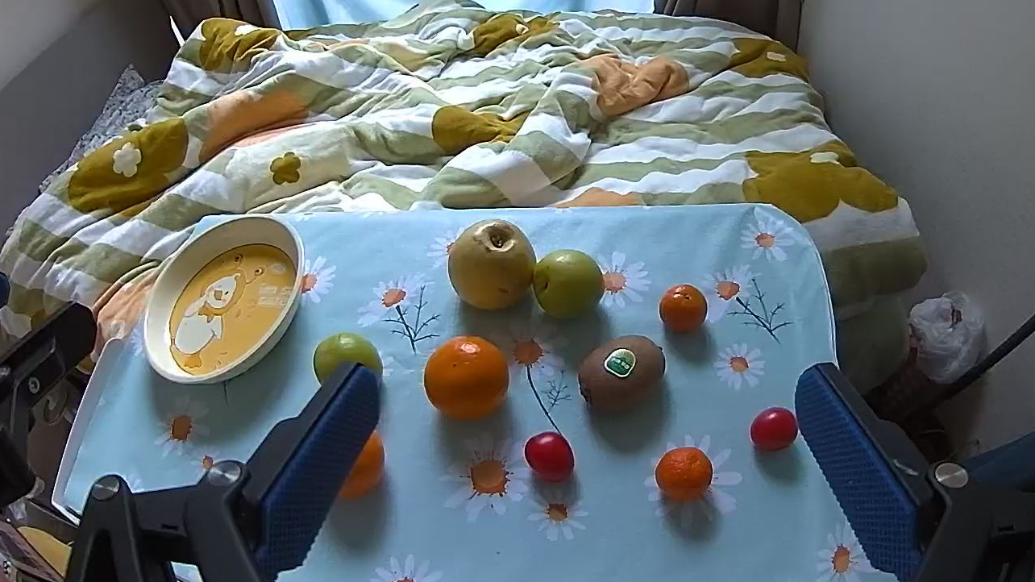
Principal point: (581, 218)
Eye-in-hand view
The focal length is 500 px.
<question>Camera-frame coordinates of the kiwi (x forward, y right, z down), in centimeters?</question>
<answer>(31.8, 2.5, 9.6)</answer>
